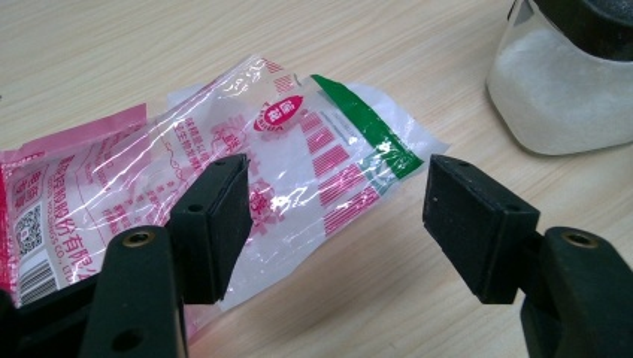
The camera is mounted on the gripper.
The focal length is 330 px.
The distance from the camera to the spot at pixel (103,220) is 15.2 centimetres.
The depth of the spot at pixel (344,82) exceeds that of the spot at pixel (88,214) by 8.4 centimetres.
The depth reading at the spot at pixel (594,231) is 15.7 centimetres.
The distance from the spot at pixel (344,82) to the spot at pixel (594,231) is 17.0 centimetres.
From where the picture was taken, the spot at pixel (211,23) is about 30.1 centimetres away.
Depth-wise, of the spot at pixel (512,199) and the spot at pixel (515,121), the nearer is the spot at pixel (512,199).
